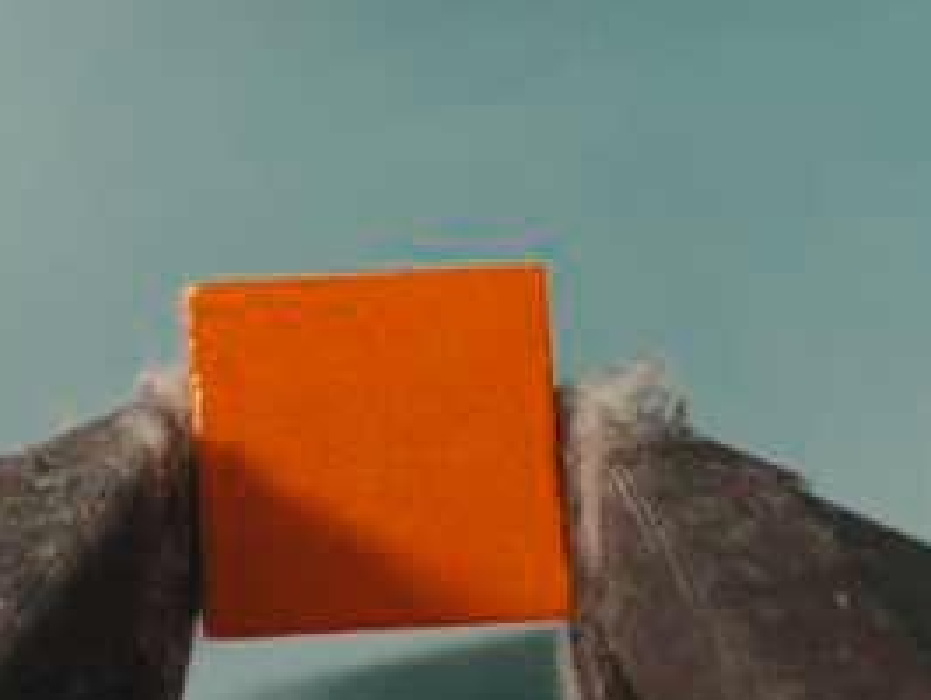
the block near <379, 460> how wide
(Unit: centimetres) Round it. 2 centimetres
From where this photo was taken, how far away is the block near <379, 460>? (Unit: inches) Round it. 5 inches
